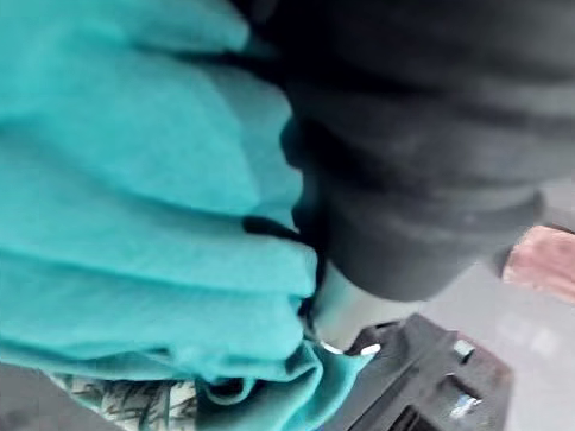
> From the camera, how far is the point at (239,348)? I need it in mm.
81
> Which of the point at (305,380) and the point at (284,257) is at the greater distance from the camera?
point at (305,380)
> I'd like the distance from the camera to the point at (405,293). I need it in mm.
84
> Distance between the point at (92,249) and the point at (52,92) please
I need it in mm.
28
